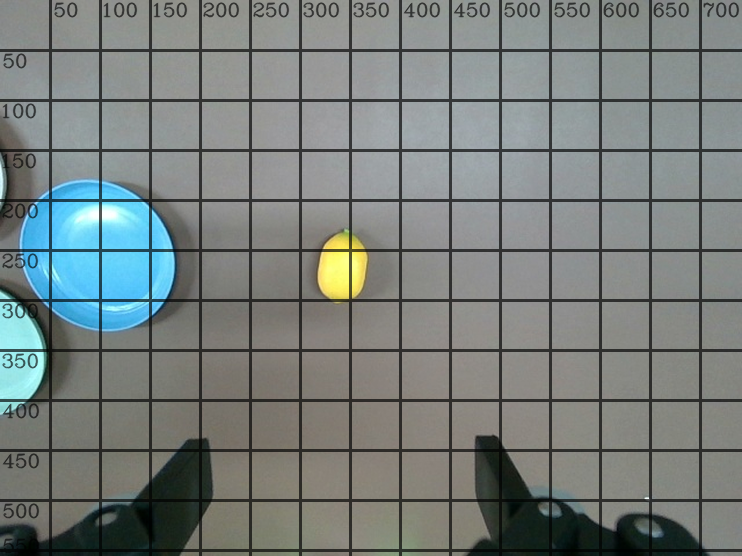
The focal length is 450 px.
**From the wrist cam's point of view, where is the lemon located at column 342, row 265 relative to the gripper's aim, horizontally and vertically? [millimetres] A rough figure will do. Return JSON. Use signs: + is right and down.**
{"right_mm": -23, "down_mm": -33}

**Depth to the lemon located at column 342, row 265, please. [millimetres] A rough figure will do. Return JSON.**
{"estimate_mm": 538}

